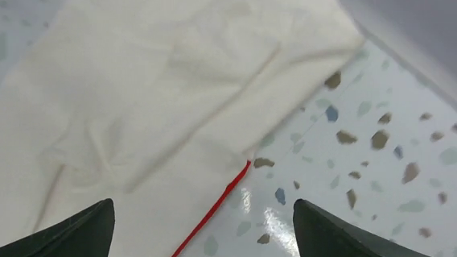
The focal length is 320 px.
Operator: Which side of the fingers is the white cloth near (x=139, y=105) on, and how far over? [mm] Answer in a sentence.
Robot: The sideways correction needed to align the end effector with the white cloth near (x=139, y=105) is 64 mm to the left.
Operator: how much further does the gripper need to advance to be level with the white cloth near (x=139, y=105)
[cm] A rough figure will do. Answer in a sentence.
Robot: The forward offset of the white cloth near (x=139, y=105) from the gripper's fingertips along the gripper's pointing direction is 17 cm.
